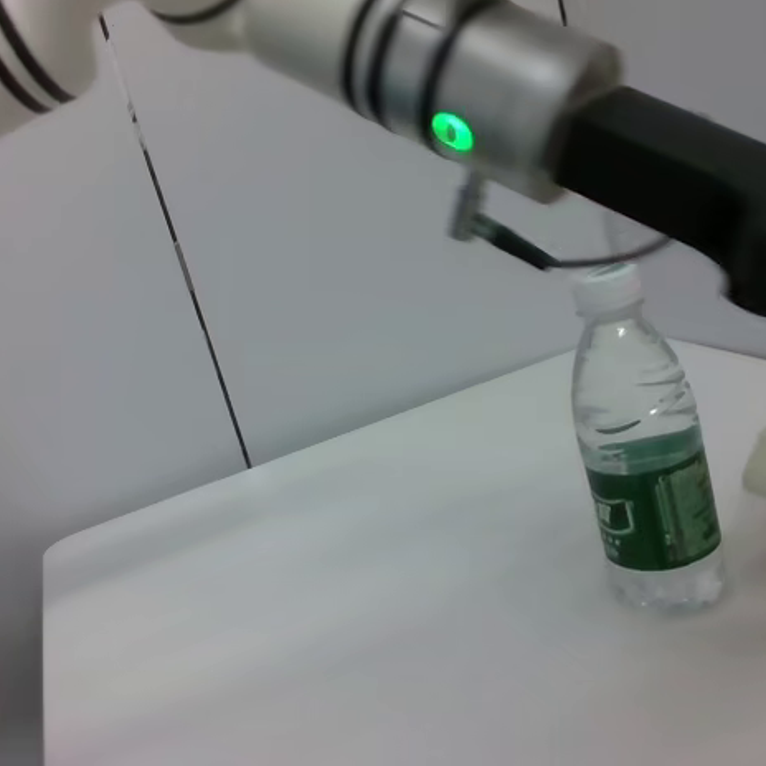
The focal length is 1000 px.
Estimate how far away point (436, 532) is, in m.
0.684
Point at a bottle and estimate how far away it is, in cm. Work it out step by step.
Position in the image: (638, 431)
Opposite edges: (607, 265), (672, 609)
Span in pixels = sqrt((672 - 607)**2 + (609 - 265)**2) = 350 px
Real span ~ 17.8 cm
Distance = focal length * real span / span in pixels = 1000 * 17.8 / 350 = 50.9 cm
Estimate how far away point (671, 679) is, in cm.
46.5
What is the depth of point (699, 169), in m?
0.344
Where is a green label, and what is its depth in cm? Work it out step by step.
Position in the image: (657, 517)
Opposite edges: (600, 526), (713, 503)
Span in pixels = sqrt((713 - 600)**2 + (526 - 503)**2) = 115 px
Real span ~ 5.6 cm
Distance = focal length * real span / span in pixels = 1000 * 5.6 / 115 = 48.7 cm
